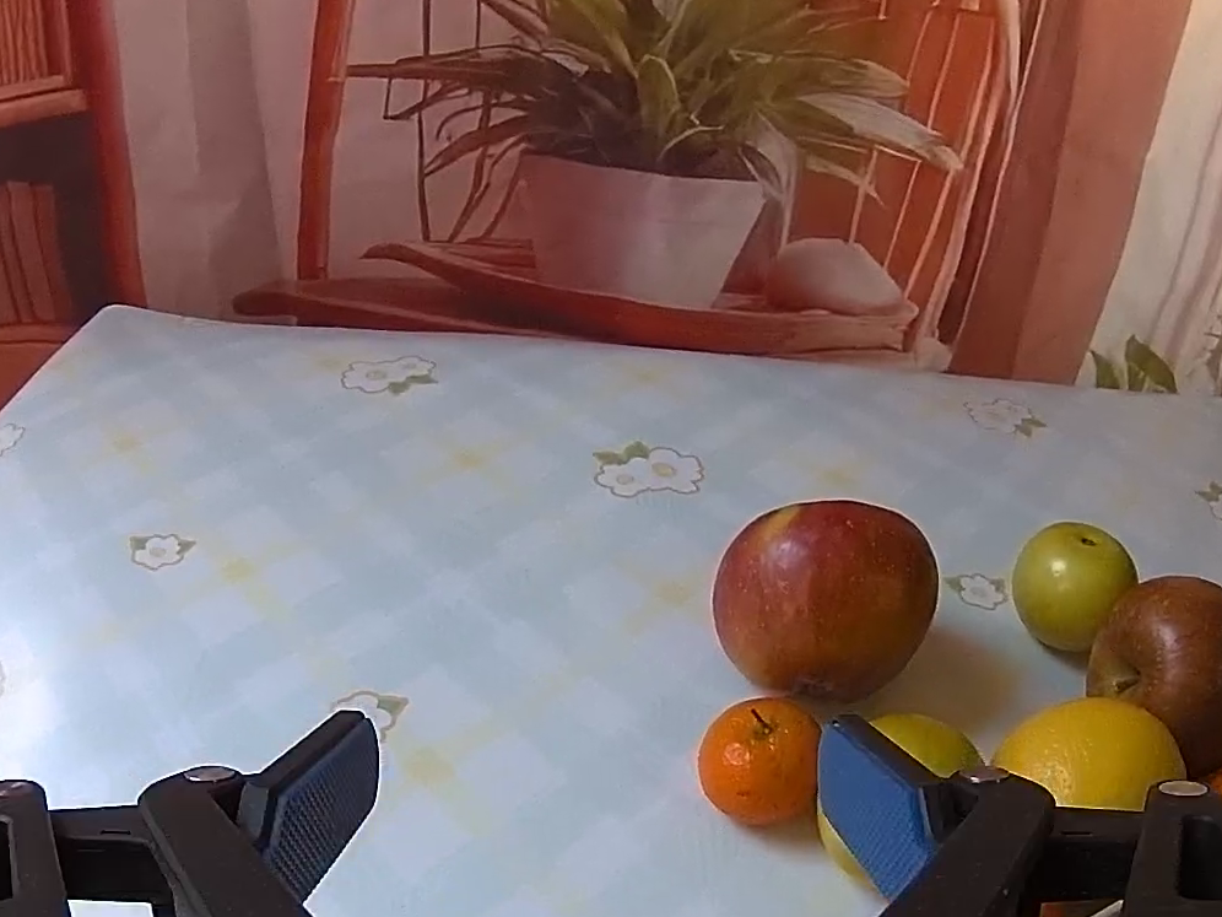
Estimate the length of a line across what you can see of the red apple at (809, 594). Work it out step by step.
Actual size ≈ 6.7 cm
Endpoints: (716, 579), (932, 616)
Apparent size = √((932 − 716)² + (616 − 579)²) = 219 px
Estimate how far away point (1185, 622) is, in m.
0.234
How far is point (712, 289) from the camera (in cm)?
54.0
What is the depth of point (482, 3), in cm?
44.3
